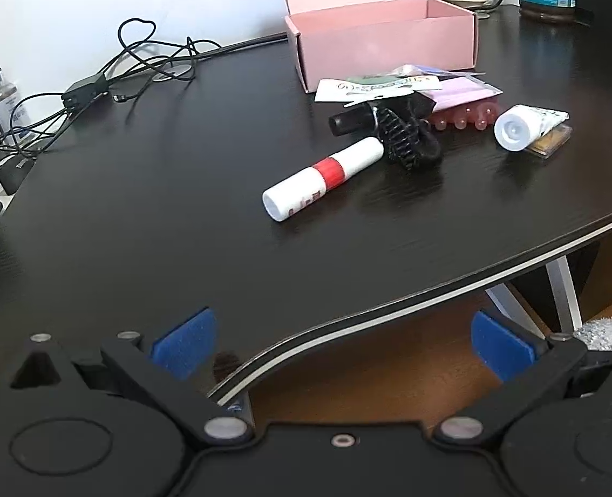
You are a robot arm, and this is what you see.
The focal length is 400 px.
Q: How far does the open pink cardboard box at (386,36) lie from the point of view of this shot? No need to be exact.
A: 0.32 meters
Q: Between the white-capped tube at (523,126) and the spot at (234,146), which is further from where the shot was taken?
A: the spot at (234,146)
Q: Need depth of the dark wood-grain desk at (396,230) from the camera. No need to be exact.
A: 0.20 meters
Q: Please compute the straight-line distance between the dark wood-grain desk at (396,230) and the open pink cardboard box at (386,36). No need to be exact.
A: 0.22 meters
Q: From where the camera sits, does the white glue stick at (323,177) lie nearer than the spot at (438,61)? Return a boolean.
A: true
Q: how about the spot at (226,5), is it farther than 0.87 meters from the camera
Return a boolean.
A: false
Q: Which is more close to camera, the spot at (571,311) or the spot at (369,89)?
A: the spot at (369,89)
